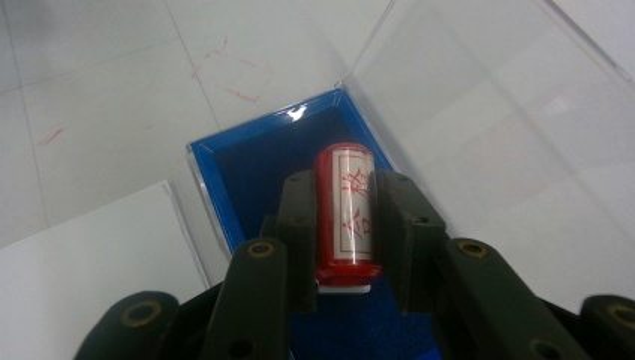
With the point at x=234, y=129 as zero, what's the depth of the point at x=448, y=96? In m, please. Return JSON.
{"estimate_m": 0.032}
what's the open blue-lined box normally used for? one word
Storage
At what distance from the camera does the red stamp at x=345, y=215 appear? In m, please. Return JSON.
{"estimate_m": 0.088}
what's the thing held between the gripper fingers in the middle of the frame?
It's a small red cylinder with a white label that has red characters on it, probably a stamp.
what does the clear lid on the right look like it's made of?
It looks like clear plastic.
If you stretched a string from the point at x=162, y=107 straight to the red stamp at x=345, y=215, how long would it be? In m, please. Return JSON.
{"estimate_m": 0.141}
